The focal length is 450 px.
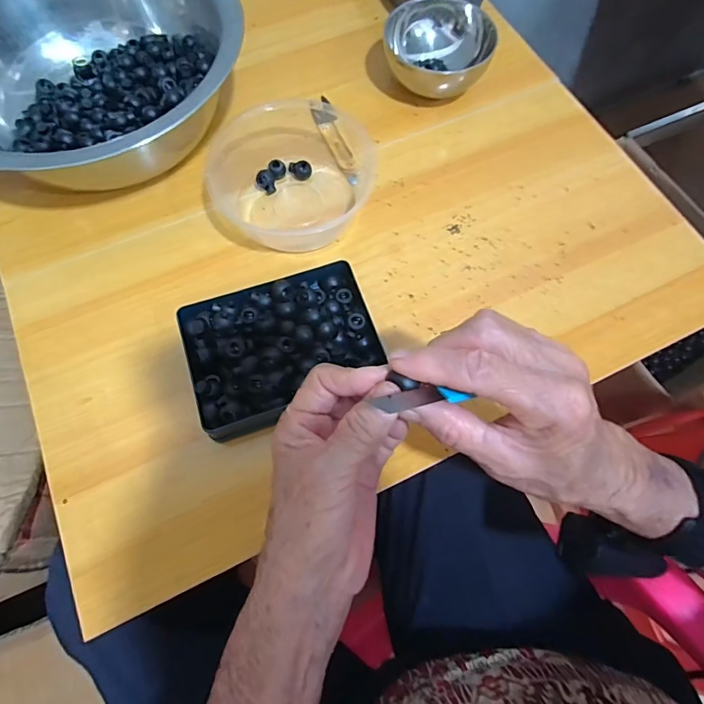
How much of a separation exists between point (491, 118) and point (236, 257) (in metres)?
0.302

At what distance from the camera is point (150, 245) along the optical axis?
1.360 feet

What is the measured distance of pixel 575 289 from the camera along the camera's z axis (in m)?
0.405

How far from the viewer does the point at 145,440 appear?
34.9 centimetres

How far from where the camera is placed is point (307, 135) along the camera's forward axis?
45.9 centimetres

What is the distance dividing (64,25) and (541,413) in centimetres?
53.5

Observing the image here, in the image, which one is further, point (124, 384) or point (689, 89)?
point (689, 89)

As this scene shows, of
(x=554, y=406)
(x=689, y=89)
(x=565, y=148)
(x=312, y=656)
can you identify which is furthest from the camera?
(x=689, y=89)

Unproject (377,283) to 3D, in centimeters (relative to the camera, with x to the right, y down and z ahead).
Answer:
(2.2, -6.3, 40.4)

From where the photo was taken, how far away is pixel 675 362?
0.807 m

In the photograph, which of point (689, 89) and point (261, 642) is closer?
point (261, 642)

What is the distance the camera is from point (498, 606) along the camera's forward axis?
393mm

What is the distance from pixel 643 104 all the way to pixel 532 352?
147.2 centimetres

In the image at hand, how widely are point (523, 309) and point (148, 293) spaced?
1.088 ft

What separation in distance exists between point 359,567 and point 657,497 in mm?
170

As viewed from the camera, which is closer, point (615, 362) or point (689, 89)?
point (615, 362)

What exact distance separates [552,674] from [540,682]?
0.015 metres

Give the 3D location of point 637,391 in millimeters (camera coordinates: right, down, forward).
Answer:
(446, 59, 715)

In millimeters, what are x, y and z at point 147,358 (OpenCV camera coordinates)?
(-172, 5, 377)

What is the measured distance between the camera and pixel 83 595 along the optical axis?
30.9 cm

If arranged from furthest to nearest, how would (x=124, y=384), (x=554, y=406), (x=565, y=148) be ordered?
(x=565, y=148), (x=124, y=384), (x=554, y=406)

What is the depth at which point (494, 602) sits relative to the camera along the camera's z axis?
1.294 ft

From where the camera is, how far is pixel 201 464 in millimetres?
340
